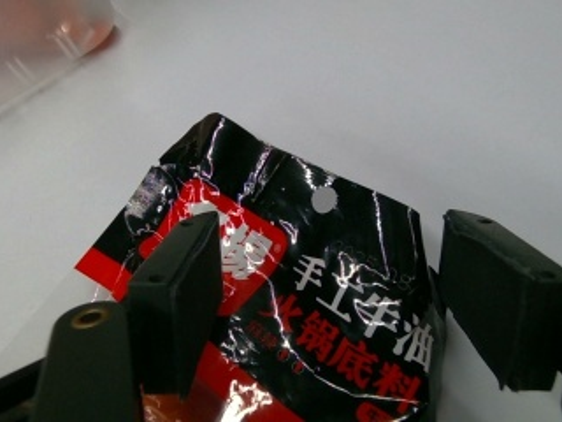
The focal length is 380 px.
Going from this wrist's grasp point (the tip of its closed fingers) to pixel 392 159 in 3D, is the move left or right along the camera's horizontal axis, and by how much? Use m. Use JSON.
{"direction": "right", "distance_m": 0.027}

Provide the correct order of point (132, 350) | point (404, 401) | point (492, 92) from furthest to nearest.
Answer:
point (492, 92) > point (404, 401) > point (132, 350)

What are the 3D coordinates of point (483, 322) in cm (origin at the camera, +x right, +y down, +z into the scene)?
(4.1, 2.3, 7.5)

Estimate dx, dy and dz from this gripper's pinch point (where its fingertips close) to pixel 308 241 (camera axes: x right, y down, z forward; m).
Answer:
(-0.006, 0.000, -0.006)

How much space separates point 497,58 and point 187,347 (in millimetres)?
160

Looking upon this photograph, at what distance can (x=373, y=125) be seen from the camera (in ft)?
0.48

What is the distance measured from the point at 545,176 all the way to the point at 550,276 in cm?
7.5

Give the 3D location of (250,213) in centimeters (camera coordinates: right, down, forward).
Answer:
(-0.9, 0.1, 11.6)

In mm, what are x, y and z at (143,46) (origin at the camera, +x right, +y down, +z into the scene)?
(-73, -88, 207)

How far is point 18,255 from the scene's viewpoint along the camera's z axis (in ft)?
0.50

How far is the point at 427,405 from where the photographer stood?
0.09m

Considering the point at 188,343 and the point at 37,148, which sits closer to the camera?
the point at 188,343

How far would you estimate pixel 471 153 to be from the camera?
5.20 inches

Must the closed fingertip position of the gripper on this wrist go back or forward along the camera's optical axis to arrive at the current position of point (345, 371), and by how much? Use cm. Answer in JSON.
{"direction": "back", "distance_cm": 2.2}

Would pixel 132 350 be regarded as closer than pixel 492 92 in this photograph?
Yes

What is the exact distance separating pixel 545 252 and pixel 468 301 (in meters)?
0.05

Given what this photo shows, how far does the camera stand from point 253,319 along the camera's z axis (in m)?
0.10

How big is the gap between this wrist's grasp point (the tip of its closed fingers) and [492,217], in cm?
5.5

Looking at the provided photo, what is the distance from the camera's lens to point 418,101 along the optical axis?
5.88 inches

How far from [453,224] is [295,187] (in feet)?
0.15

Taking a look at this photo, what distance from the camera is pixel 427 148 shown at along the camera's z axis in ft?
0.45

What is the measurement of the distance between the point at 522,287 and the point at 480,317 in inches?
0.60

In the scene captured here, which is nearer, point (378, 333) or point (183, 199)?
point (378, 333)

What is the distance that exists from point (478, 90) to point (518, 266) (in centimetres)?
10.4

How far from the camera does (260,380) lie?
9.3cm

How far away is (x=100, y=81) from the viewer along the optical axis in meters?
0.20

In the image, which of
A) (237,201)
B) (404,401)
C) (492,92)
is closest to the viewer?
(404,401)
